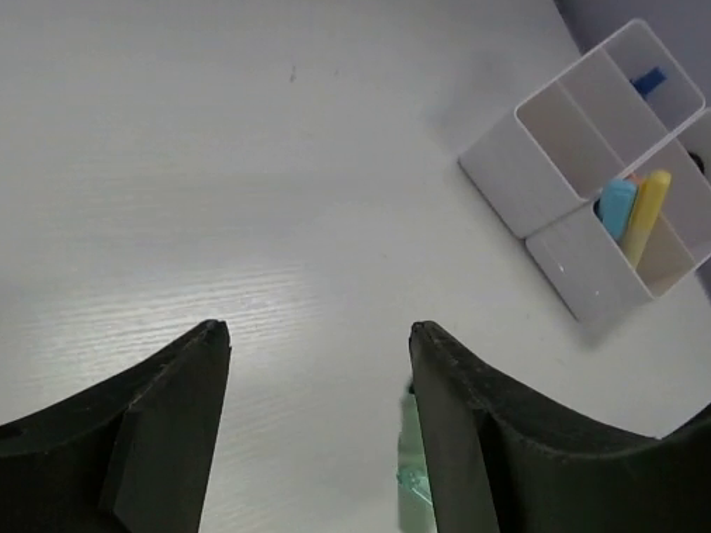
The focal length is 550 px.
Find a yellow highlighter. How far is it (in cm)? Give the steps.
Position in the image: (652, 189)
Endpoints: (629, 260), (659, 171)
Size in pixels = sqrt((659 - 629)^2 + (260 - 171)^2) = 94 px
Actual size: about 7.3 cm
Distance = focal length * actual size / size in pixels = 550 * 7.3 / 94 = 42.7 cm
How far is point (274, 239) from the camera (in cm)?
35.4
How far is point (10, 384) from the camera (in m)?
0.251
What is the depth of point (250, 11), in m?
0.425
